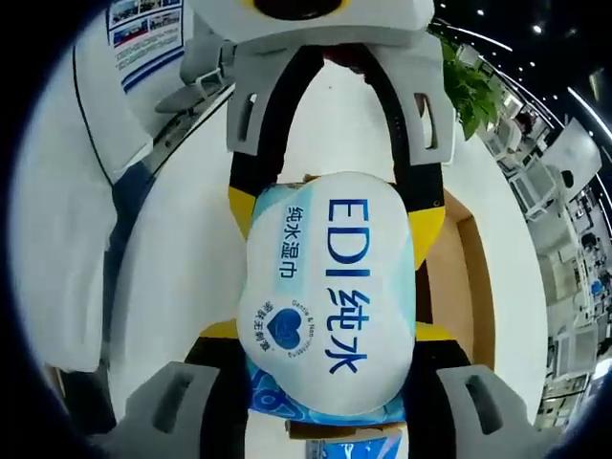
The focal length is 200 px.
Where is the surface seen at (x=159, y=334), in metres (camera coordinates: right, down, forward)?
(-0.230, 0.145, 0.194)

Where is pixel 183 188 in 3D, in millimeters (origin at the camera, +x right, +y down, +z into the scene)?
(-252, -83, 306)

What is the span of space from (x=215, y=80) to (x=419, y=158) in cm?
182.9

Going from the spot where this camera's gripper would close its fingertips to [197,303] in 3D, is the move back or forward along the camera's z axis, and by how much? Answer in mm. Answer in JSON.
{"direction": "forward", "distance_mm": 103}

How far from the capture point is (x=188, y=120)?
1365mm

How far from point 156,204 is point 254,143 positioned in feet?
1.095

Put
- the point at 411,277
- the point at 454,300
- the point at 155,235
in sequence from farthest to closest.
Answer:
1. the point at 155,235
2. the point at 454,300
3. the point at 411,277

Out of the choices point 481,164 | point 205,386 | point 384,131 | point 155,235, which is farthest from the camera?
point 481,164

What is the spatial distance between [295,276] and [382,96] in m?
0.092

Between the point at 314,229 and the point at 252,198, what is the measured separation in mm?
42

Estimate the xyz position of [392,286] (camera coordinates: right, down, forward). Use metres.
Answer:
(0.028, 0.020, 0.071)

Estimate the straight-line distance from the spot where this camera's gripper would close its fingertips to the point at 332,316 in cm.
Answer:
6.6

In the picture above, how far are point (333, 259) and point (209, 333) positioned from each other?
0.223 ft

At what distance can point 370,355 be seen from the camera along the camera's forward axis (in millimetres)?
60

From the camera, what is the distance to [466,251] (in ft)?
0.923

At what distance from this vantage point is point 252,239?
3.44 inches

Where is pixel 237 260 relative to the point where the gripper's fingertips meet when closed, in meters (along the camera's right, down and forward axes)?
(-0.128, -0.017, 0.142)

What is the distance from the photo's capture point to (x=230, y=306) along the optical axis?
0.239 m

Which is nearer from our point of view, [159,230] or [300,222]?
[300,222]

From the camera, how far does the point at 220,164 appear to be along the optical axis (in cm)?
34.3

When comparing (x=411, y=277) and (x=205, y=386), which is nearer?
(x=205, y=386)

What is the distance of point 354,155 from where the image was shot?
1.345 ft

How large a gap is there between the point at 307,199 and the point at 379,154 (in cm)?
40.5

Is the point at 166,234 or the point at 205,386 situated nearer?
the point at 205,386

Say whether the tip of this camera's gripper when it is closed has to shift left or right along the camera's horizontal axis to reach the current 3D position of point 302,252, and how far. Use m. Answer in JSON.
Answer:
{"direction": "left", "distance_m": 0.018}

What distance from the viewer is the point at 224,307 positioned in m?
0.237

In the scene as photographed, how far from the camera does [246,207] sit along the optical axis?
0.352ft
